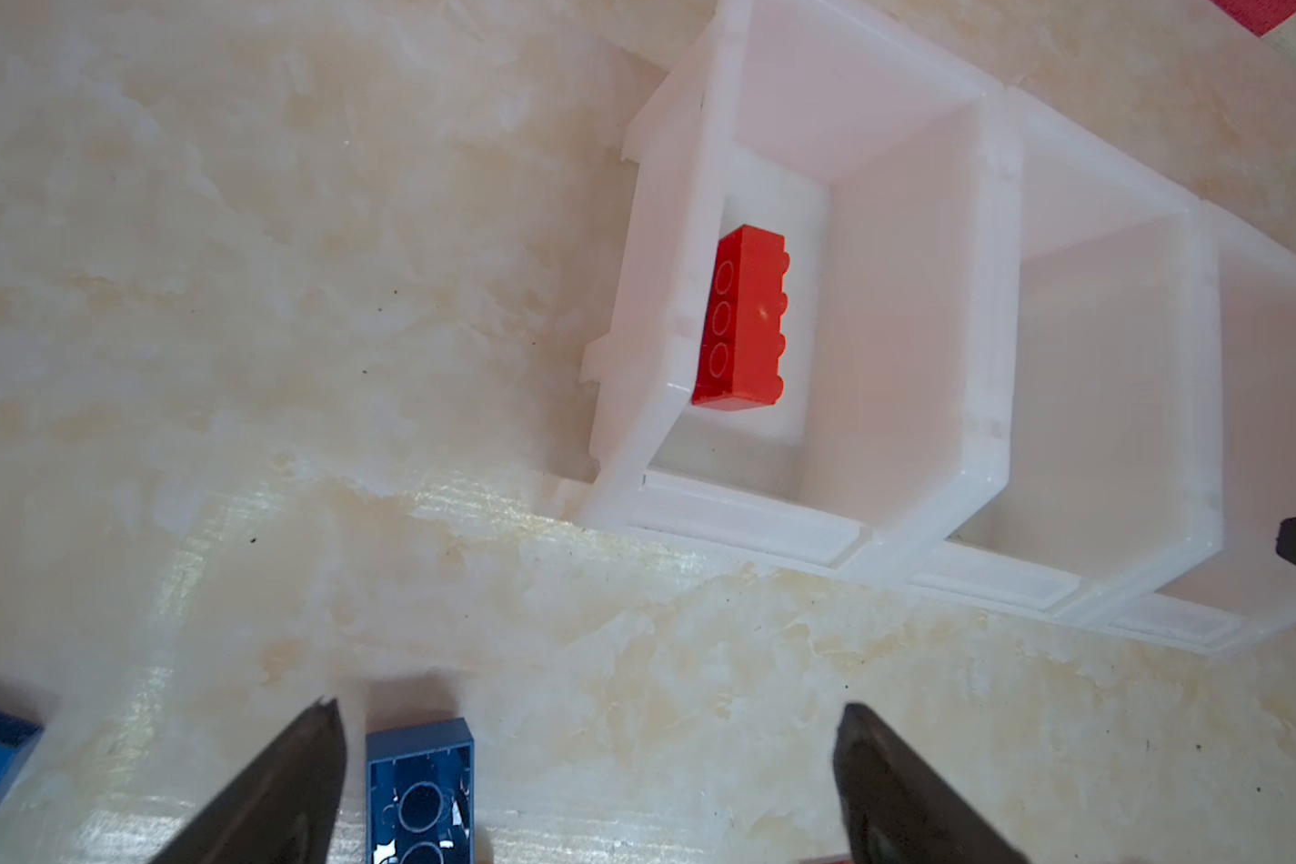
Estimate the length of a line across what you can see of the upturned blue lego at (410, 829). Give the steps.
Actual span ≈ 3.1 cm
Edge pixels: (367, 829), (472, 829)
Span in the image = 472 - 367 = 105 px
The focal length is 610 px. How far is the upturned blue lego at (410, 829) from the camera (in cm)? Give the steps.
Distance from the camera = focal length · actual span / span in the image = 610 · 3.1 / 105 = 18.0 cm
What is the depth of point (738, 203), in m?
0.28
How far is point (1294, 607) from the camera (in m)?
0.29
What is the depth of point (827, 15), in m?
0.21
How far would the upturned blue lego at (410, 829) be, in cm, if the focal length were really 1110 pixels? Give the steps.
Distance from the camera = focal length · actual span / span in the image = 1110 · 3.1 / 105 = 32.8 cm
